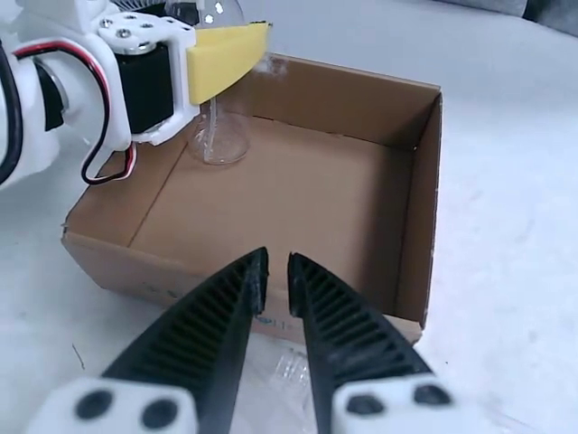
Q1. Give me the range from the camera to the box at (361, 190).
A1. 27.1 cm

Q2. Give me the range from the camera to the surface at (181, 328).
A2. 9.7 cm

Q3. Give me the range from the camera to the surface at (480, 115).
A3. 32.6 cm

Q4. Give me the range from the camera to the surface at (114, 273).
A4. 19.8 cm

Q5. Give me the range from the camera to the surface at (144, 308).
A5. 22.3 cm

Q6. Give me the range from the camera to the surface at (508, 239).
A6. 25.9 cm

